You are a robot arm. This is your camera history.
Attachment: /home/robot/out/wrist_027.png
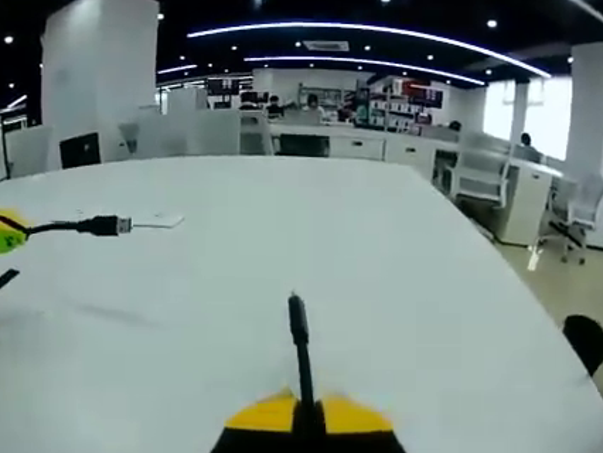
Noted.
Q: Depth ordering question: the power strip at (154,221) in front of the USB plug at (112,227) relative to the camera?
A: no
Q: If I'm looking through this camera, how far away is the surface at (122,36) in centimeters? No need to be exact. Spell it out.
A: two hundred eighteen centimetres
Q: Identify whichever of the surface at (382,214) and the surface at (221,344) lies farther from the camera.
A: the surface at (382,214)
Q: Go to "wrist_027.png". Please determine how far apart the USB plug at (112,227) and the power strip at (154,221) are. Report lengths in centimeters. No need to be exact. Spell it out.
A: twenty-one centimetres
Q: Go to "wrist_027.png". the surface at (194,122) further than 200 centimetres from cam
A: no
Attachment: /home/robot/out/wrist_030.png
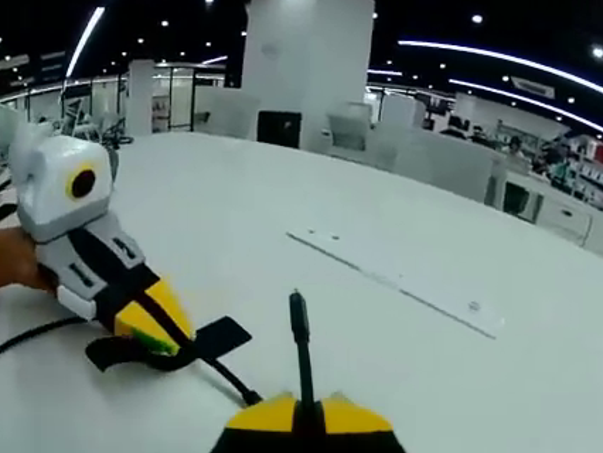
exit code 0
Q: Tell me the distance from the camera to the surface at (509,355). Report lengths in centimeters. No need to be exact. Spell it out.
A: twenty-one centimetres
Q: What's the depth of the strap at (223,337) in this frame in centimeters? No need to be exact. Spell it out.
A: twenty-two centimetres
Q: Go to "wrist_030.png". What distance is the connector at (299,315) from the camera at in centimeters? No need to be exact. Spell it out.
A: fifteen centimetres
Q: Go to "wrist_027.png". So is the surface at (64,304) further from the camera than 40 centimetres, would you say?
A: no
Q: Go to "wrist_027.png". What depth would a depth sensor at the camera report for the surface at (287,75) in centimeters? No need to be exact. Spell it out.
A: five hundred fifty-five centimetres
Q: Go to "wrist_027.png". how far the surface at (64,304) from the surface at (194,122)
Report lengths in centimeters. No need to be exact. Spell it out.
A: ninety-nine centimetres
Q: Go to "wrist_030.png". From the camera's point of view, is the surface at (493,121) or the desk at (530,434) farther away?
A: the surface at (493,121)
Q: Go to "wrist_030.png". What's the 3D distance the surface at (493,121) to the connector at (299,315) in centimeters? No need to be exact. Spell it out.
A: six hundred forty-eight centimetres
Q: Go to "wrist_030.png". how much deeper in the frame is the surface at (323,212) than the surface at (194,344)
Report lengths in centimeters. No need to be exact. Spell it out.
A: thirty-one centimetres
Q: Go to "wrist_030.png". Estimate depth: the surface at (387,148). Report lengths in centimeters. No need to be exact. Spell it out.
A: one hundred three centimetres
